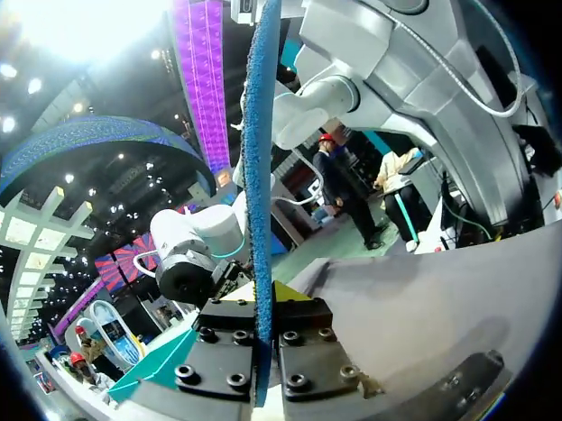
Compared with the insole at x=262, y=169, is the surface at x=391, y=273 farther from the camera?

Yes

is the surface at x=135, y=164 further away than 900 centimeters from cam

No

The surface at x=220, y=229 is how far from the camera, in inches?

Roughly 16.5 inches from the viewpoint.

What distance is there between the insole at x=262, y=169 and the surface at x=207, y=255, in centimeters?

Estimated: 31.4 centimeters.

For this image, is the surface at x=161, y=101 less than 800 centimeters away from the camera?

Yes

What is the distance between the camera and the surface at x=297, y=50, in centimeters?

191.2 centimeters, roughly.

